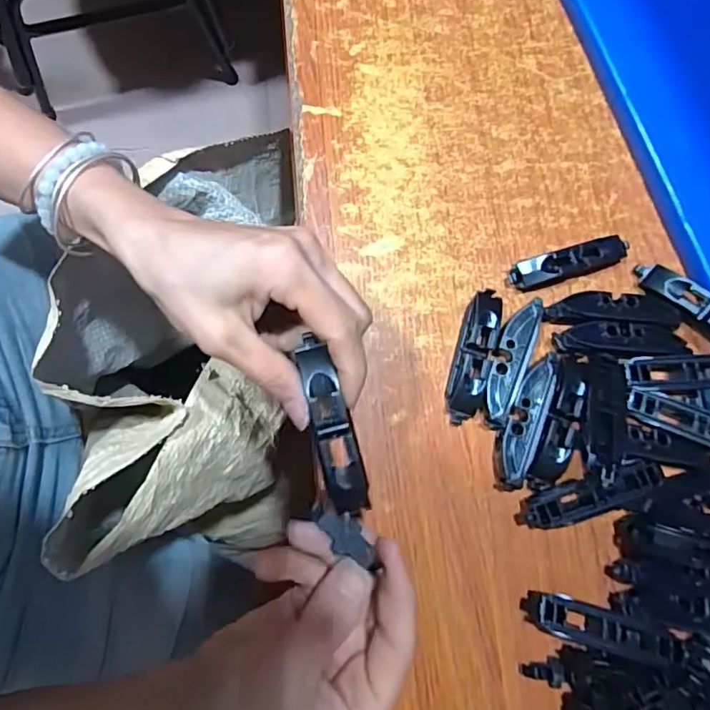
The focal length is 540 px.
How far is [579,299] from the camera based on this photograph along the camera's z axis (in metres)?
0.344

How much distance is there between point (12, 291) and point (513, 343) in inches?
14.51

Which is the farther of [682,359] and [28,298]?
[28,298]

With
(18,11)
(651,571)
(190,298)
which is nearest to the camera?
(190,298)

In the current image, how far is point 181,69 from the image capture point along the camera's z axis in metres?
0.925

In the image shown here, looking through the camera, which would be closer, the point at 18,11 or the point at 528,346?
the point at 528,346

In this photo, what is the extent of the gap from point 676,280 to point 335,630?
0.281 meters

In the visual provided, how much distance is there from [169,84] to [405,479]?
94.0cm

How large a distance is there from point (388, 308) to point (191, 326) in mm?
149

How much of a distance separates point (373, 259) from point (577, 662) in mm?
247

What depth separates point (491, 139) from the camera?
36.4cm

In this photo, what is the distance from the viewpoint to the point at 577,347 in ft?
1.123

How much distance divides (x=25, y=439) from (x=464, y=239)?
337 millimetres

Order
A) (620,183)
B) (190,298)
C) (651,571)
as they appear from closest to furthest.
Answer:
(190,298) → (651,571) → (620,183)

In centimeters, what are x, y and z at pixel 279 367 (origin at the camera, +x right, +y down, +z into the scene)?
(-3.4, 0.3, 23.5)

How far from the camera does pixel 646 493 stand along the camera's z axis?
1.109 feet

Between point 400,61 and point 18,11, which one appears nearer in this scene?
point 400,61

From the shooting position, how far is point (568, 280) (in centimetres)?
36.1

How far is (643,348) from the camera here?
13.75 inches

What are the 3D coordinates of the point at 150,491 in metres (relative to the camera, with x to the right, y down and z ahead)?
(-0.119, 0.076, 0.312)

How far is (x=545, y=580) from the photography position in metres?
0.341

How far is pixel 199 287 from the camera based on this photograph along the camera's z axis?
0.218m

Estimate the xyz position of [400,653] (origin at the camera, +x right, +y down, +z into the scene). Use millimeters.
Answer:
(16, 114, 237)
